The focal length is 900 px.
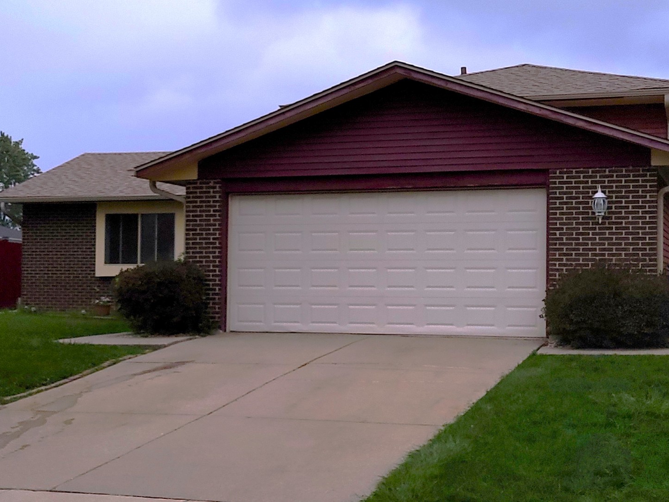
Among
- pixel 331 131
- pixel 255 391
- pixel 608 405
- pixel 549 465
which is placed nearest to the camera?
pixel 549 465

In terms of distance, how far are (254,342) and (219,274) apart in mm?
1731

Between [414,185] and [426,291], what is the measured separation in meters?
1.59

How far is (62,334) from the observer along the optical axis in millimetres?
13606

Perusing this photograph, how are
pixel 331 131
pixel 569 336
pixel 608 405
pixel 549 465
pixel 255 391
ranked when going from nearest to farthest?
pixel 549 465 → pixel 608 405 → pixel 255 391 → pixel 569 336 → pixel 331 131

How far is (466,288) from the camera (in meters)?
13.1

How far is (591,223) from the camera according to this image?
12.5 m

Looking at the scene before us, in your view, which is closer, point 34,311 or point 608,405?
point 608,405

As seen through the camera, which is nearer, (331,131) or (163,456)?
(163,456)

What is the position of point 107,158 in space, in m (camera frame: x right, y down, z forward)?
(-6.26, -2.54, 24.73)

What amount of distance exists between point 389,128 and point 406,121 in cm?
29

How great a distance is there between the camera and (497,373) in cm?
977

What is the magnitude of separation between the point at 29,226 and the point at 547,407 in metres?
16.3

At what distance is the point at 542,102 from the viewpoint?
14.9 meters

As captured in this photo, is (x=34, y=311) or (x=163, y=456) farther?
(x=34, y=311)

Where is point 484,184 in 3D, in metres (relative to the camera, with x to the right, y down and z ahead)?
(2.17, -0.96, 12.97)

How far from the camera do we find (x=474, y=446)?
6.65 m

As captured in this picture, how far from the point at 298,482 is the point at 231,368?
4425 millimetres

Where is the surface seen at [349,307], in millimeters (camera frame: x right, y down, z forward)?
(231, 855, 13678)

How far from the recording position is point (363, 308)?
1360cm

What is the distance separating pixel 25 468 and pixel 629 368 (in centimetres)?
594

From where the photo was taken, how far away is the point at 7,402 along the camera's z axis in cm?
942

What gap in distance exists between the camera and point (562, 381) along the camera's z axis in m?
8.66
